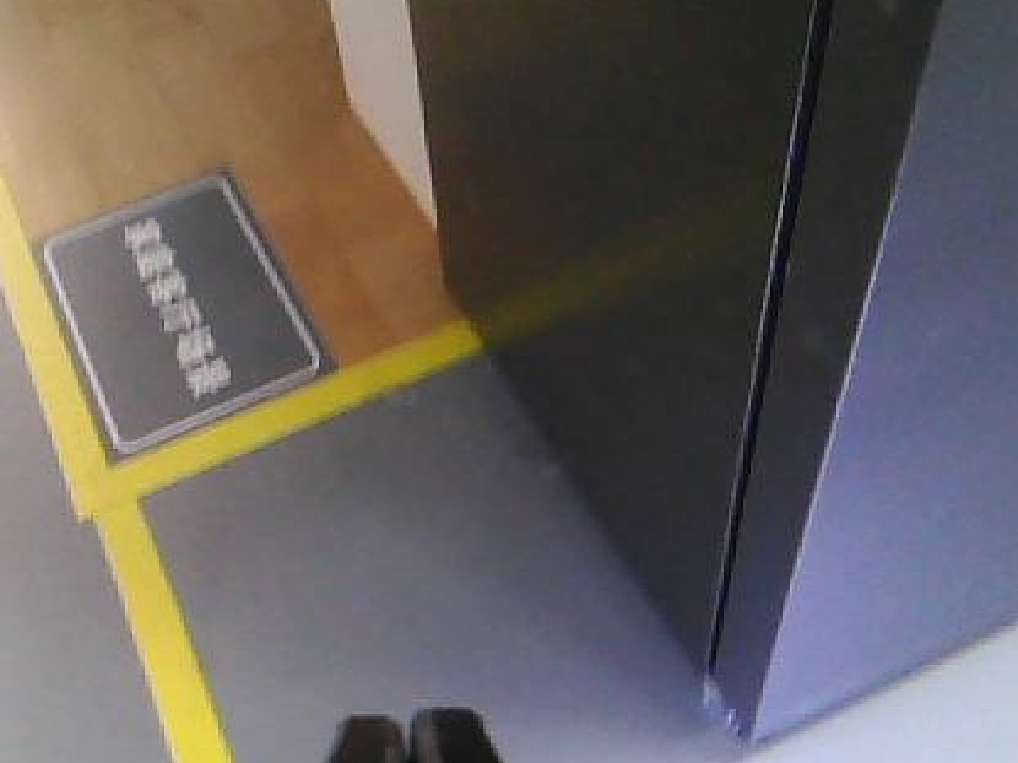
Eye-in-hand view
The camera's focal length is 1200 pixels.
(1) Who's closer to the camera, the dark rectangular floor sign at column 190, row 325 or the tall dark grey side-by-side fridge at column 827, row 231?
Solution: the tall dark grey side-by-side fridge
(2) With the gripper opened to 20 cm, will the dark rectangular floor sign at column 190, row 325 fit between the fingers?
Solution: no
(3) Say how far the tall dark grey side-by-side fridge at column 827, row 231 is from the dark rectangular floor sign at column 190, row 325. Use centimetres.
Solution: 102.4 cm
